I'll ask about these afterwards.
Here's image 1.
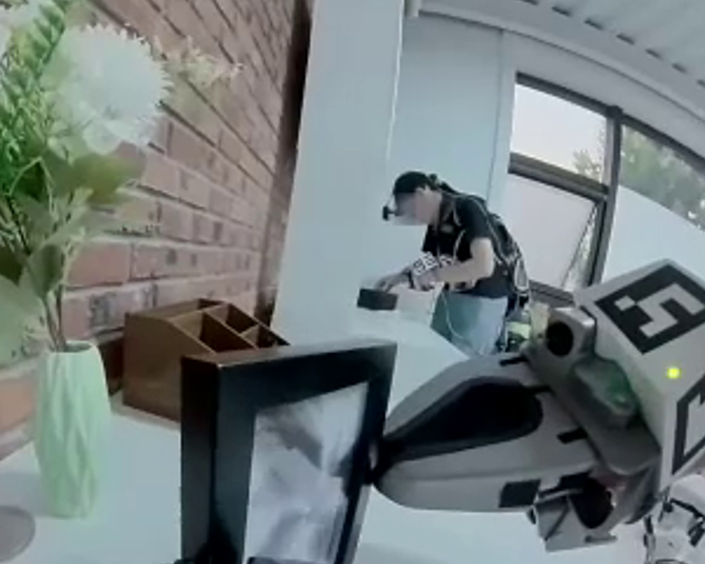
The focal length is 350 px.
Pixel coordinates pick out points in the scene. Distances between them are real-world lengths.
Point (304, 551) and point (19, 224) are 18.8 cm apart.
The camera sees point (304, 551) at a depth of 11.1 cm.
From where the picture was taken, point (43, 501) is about 15.4 cm away.
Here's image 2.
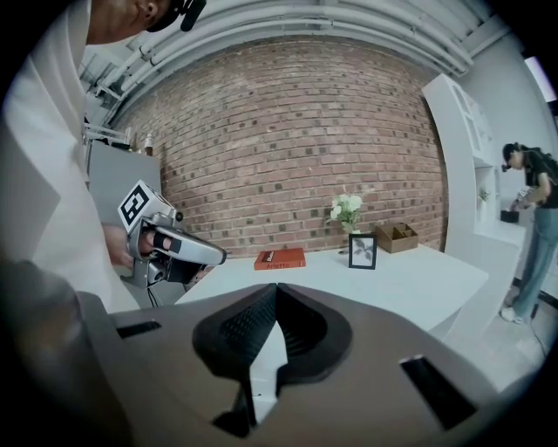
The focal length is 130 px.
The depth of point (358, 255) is 49.1 cm.
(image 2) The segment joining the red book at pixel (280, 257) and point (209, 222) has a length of 50.4 cm.
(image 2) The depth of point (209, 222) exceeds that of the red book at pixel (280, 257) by 12.8 cm.
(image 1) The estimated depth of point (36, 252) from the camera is 13.0 cm.
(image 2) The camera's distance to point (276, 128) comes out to 67.5 cm.
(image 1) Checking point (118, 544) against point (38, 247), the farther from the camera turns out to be point (118, 544).
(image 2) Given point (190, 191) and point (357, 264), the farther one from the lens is point (190, 191).
